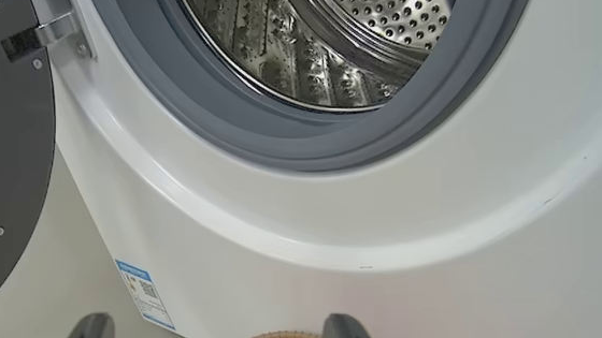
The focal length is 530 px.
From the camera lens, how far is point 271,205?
48.8 centimetres

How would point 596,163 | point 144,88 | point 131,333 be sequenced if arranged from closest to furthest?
point 596,163, point 144,88, point 131,333

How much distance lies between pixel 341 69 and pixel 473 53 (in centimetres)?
43.8

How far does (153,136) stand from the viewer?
0.530 meters

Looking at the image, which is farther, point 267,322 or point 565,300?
point 267,322

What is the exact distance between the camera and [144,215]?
579 millimetres

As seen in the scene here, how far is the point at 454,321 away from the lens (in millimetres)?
412

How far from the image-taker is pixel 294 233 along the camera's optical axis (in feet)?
1.604

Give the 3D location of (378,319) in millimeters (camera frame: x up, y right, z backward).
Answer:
(-128, 67, -454)

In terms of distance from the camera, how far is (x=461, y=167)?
37.3 cm

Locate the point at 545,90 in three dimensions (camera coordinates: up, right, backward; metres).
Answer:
(0.039, 0.129, -0.327)

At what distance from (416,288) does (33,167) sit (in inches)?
14.58

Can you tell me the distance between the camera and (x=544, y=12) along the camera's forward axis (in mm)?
311

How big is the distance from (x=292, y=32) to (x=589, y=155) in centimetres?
52.7

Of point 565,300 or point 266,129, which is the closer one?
point 565,300

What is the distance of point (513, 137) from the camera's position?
347 mm

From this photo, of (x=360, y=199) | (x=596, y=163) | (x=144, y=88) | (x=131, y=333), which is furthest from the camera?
(x=131, y=333)

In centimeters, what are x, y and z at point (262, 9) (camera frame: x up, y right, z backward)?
(21.3, -5.7, -77.6)

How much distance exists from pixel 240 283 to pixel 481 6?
1.107ft

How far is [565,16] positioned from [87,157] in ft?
1.527

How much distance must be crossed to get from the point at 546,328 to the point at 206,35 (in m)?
0.398

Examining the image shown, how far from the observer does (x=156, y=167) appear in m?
0.545

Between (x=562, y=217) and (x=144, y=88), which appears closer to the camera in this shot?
(x=562, y=217)
